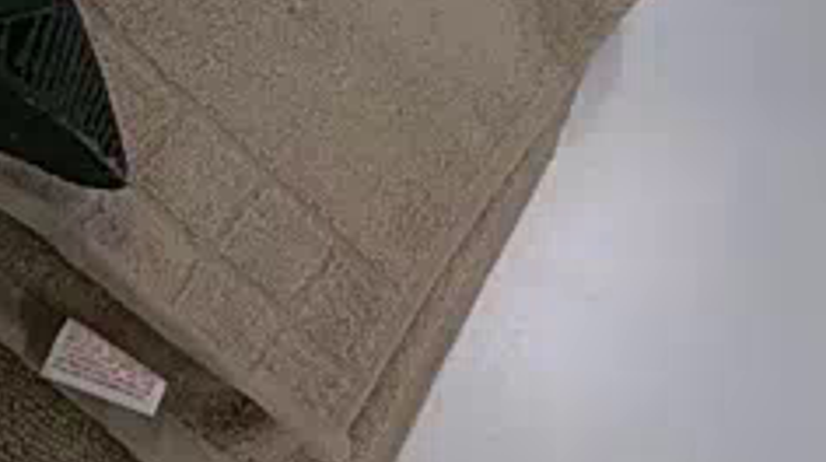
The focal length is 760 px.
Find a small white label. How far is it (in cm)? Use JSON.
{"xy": [89, 369], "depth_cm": 17.6}
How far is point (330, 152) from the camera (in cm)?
23.4
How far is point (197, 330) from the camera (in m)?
0.197
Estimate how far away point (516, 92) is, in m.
0.276
